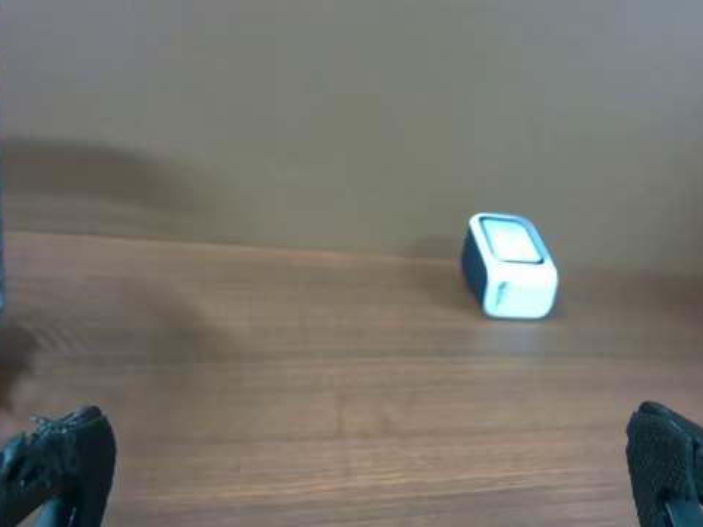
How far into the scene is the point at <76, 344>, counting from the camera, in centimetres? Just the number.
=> 42
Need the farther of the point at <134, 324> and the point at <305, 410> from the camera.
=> point at <134, 324>
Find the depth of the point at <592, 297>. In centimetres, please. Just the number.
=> 63
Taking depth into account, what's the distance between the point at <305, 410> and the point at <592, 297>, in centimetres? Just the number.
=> 45
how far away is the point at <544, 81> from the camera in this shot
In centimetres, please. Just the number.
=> 59
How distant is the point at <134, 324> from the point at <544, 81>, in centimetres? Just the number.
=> 55
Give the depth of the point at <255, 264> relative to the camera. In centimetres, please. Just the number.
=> 59
